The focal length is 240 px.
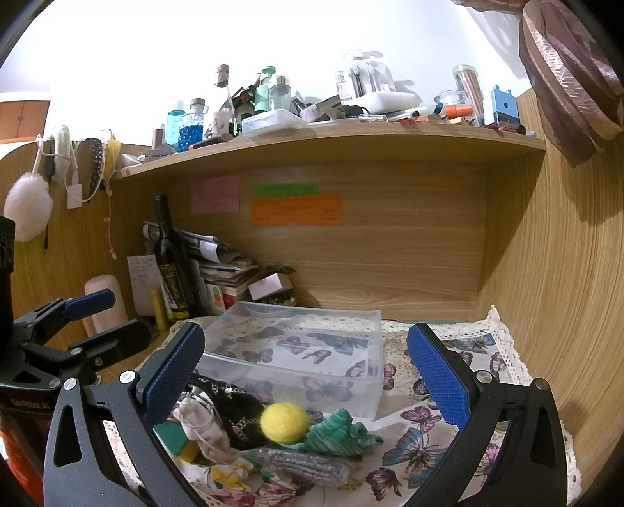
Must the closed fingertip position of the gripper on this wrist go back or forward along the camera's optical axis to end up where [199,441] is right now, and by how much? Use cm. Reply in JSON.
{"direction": "forward", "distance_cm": 4.1}

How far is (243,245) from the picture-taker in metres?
0.566

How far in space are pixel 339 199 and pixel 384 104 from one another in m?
0.239

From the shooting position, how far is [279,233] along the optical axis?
1.755 feet

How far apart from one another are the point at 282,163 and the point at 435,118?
30.7cm

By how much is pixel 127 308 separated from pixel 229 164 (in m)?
0.394

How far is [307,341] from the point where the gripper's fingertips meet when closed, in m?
0.318

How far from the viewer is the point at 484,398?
1.98 inches

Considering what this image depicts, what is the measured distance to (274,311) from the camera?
43.0 cm

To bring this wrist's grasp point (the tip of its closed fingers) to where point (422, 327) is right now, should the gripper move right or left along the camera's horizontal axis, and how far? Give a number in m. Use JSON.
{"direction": "right", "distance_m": 0.052}

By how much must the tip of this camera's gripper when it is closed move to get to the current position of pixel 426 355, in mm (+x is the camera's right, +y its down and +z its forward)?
(50, 5, -42)

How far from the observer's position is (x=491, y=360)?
0.277m

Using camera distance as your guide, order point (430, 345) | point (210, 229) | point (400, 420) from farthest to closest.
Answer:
point (210, 229) > point (400, 420) > point (430, 345)

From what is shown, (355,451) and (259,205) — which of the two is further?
(259,205)

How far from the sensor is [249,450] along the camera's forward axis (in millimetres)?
174

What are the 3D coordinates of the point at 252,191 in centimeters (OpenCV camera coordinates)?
(-12.2, -15.4, 52.5)

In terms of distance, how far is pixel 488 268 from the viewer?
15.35 inches

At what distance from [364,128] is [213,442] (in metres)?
0.371

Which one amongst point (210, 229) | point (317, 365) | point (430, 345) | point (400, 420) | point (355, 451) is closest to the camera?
point (430, 345)

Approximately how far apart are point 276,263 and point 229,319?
19.1cm

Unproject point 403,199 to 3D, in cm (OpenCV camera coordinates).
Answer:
(19.4, -11.8, 44.5)

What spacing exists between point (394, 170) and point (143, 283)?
601mm

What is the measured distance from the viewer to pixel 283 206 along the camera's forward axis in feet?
1.693

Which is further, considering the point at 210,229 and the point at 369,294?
the point at 210,229

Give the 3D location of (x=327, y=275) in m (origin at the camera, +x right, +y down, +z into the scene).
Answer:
(0.046, 0.037, 0.529)

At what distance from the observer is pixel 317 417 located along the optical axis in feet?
0.830

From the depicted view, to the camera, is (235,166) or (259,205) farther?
(259,205)
